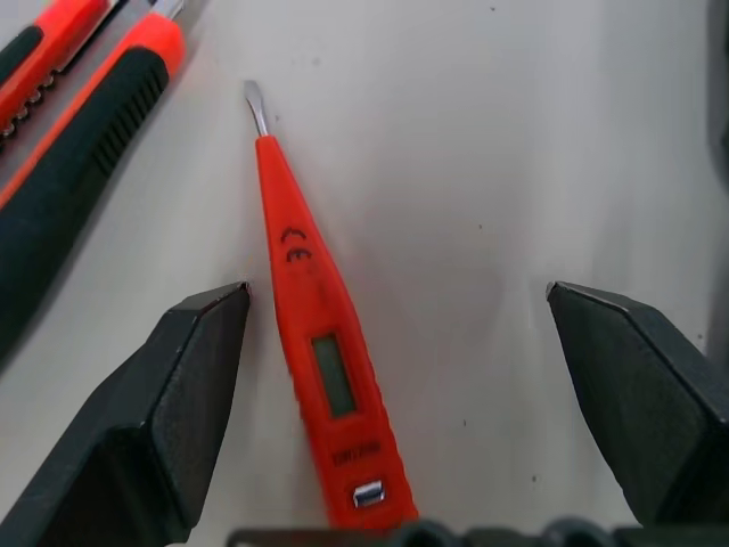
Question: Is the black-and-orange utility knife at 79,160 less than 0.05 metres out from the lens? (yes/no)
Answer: no

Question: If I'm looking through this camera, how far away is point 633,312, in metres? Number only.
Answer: 0.075

